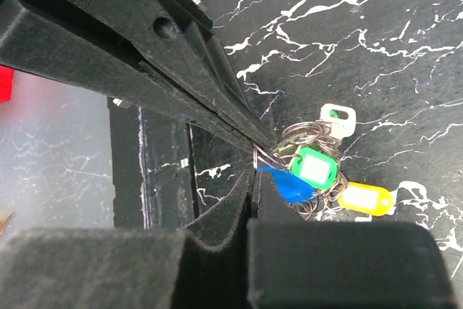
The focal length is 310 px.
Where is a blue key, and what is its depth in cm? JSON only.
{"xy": [290, 186], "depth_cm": 17.9}
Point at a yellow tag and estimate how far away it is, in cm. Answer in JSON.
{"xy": [365, 198], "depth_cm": 23.9}
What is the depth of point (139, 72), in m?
0.130
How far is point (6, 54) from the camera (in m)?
0.103
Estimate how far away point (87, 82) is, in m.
0.124
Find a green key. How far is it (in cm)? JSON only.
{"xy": [313, 168], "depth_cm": 18.4}
